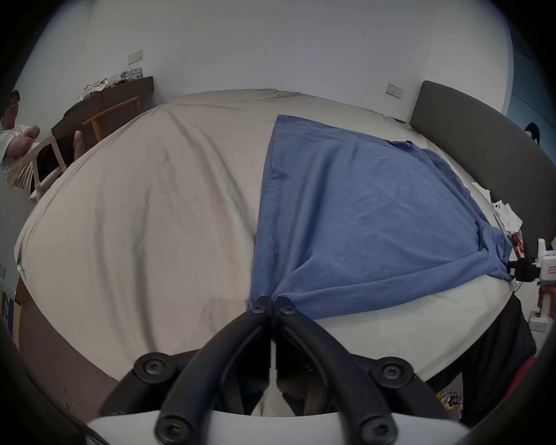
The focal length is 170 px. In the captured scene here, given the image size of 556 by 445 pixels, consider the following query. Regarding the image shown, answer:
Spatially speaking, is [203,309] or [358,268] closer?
[203,309]

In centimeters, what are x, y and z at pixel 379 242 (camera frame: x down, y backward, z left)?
(2.5, -18.4, -12.3)

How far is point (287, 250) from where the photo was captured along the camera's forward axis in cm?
16.8

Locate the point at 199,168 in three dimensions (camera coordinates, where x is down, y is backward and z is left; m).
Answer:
(-0.083, -0.238, 0.122)

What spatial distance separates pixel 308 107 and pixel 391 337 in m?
0.823

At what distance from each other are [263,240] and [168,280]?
0.097 m

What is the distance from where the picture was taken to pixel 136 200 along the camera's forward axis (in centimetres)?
18.5

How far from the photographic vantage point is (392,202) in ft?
0.778

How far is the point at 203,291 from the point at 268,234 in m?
0.083

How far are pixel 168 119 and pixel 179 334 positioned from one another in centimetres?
64.9

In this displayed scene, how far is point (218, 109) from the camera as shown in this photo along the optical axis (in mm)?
529

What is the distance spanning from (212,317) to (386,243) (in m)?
0.203

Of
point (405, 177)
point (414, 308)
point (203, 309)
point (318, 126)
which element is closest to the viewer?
point (203, 309)

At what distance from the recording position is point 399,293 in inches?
5.56

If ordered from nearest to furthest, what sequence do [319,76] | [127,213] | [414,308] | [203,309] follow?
[203,309], [414,308], [127,213], [319,76]

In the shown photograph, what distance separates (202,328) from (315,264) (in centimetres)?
11.3

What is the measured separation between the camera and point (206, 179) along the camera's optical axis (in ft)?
0.728

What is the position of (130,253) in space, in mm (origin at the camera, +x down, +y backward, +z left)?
(32, -134, 155)

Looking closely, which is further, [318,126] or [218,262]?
[318,126]

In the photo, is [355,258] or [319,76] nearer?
[355,258]

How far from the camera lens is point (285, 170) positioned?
0.824 feet

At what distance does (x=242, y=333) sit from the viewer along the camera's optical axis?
6.5cm

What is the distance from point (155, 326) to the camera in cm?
9.8
